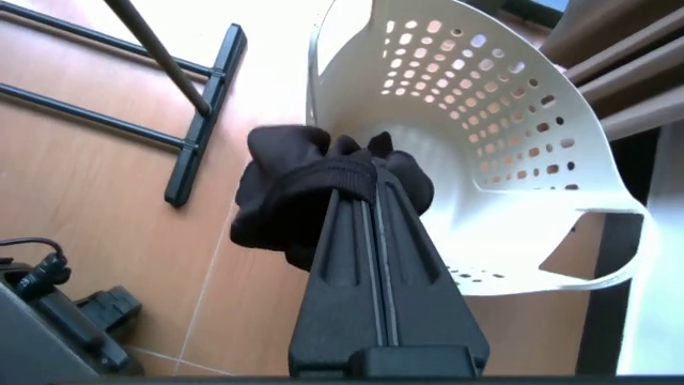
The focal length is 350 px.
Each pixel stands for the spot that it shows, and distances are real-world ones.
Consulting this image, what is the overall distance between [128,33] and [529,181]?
2.712 ft

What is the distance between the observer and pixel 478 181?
0.674 m

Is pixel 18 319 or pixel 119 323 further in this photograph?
pixel 119 323

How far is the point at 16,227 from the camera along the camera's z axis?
64.2 centimetres

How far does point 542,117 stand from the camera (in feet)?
1.768

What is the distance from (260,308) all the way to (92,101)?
0.535 meters

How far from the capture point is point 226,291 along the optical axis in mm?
668

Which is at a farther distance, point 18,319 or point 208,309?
point 208,309

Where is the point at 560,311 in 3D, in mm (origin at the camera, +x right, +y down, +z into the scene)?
(463, 247, 719)

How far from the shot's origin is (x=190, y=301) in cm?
65.8

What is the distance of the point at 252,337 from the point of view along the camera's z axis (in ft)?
2.178

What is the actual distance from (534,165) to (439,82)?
22.0cm

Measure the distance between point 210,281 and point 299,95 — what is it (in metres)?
0.418

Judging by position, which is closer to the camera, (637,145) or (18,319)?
(18,319)

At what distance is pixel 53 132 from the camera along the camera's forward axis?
2.206ft

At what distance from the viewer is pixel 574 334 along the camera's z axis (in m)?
0.715

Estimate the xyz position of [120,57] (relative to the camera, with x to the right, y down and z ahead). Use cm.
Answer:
(-45.3, -28.3, 70.2)

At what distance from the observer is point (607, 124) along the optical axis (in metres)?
0.611

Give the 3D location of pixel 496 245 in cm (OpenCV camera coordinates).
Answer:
(24.9, 8.1, 54.9)

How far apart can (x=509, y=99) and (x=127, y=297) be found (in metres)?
0.745

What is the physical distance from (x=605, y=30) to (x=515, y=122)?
0.224 metres
